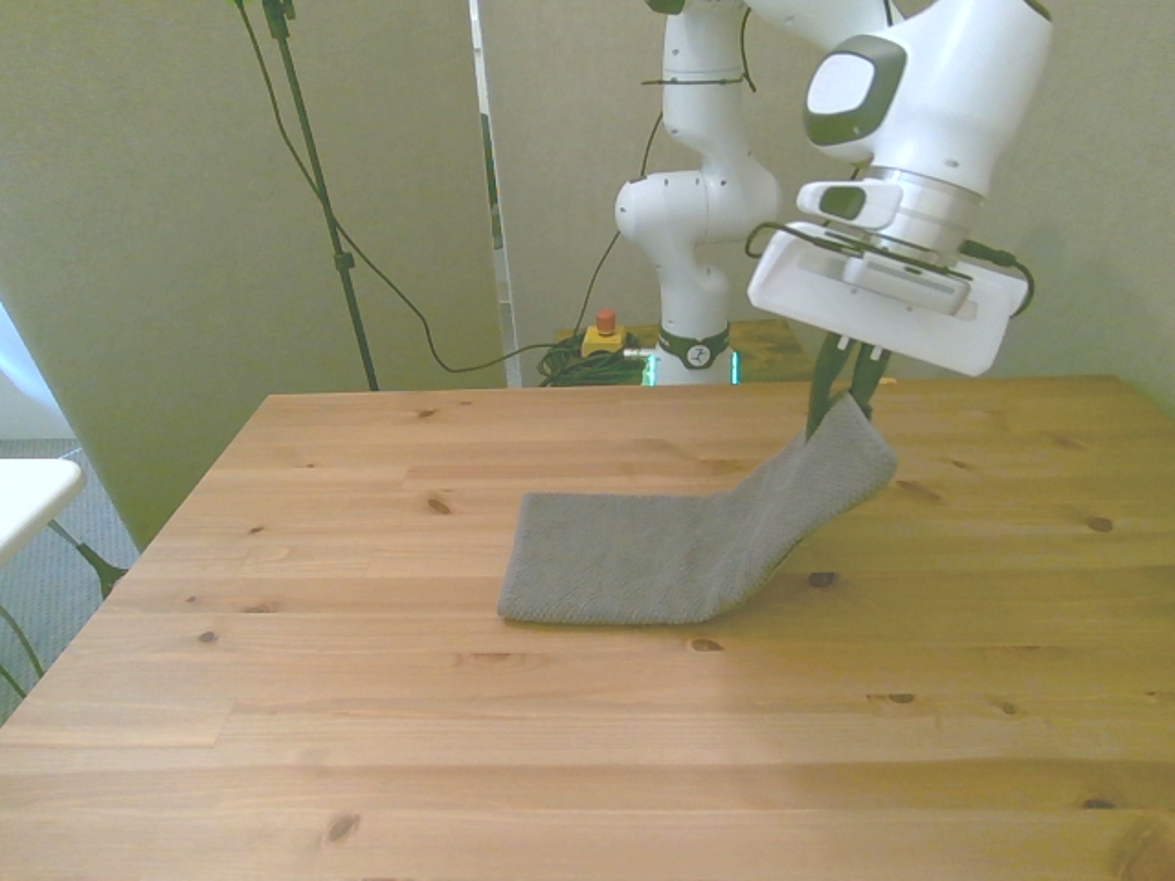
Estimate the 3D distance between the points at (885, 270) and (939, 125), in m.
0.105
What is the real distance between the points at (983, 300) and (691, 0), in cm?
53.8
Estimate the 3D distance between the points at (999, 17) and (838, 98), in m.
0.115
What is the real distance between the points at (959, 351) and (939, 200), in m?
0.119
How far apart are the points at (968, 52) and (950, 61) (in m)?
0.012
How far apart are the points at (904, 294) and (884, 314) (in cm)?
2.0
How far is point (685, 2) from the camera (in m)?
0.849
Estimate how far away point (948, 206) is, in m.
0.512
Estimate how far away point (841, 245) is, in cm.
55.2
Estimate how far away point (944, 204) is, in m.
0.512
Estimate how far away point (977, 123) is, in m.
0.494
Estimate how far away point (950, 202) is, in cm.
51.1
